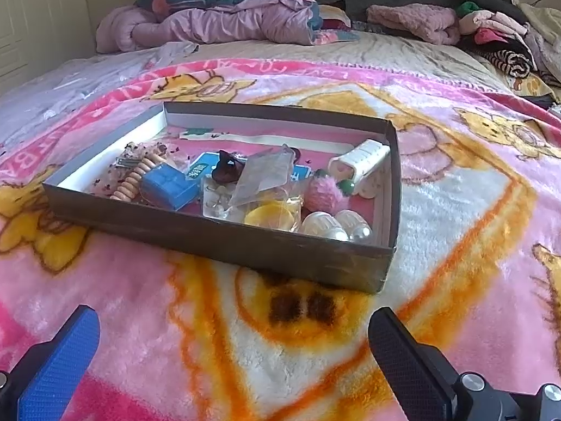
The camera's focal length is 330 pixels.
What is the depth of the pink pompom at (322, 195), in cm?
25.8
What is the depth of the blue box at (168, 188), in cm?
28.2
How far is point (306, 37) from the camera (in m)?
1.105
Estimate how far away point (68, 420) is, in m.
0.154
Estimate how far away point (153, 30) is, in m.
1.368
